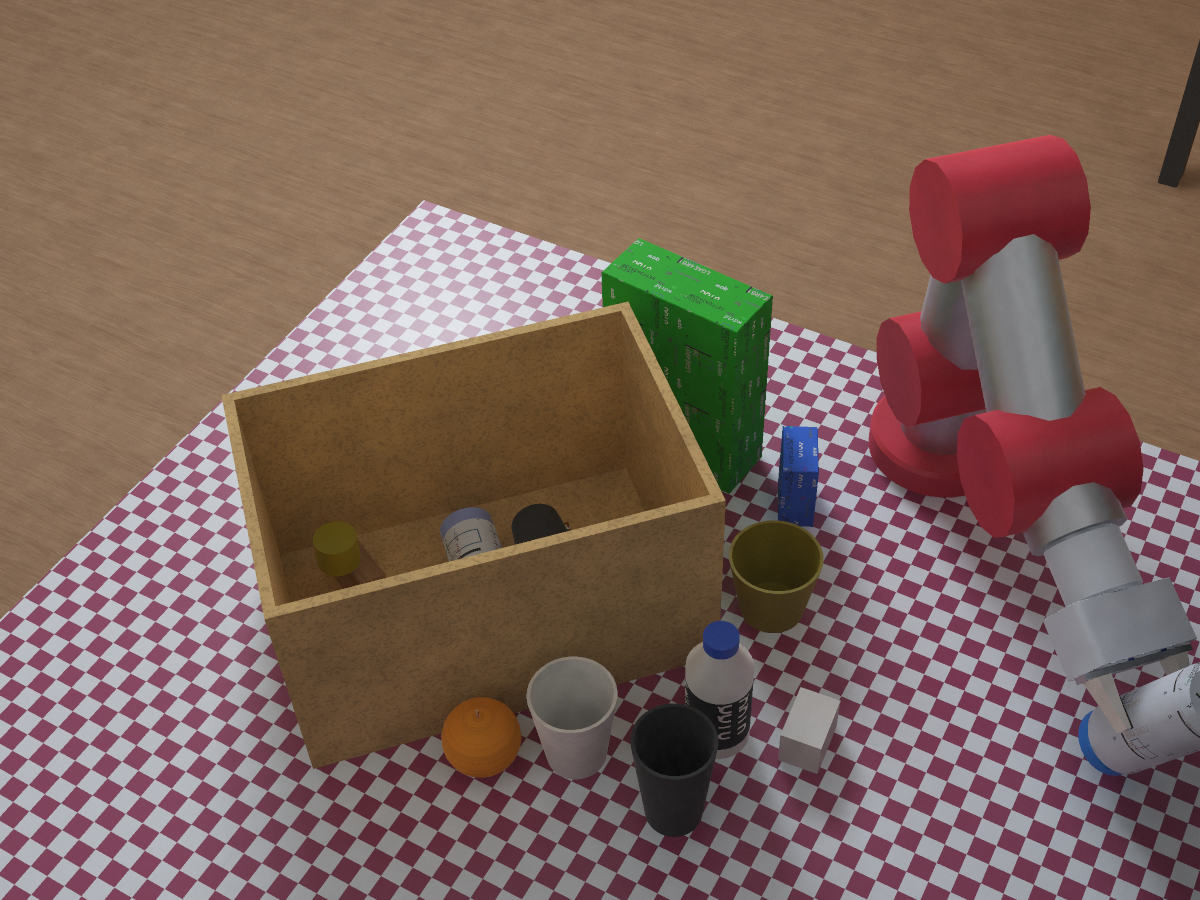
| depth reading for the box at (702, 348) | 140 cm |
| the cylinder at (336, 548) depth | 136 cm |
| d(the cup at (573, 707), the box at (702, 348)) | 35 cm |
| closer to camera (point (330, 446) vs point (1131, 0)) | point (330, 446) |
| camera-to-cup at (573, 707) distance | 132 cm |
| the cylinder at (336, 548) → point (1054, 706) length | 66 cm |
| sensor-to-point (645, 275) distance | 142 cm |
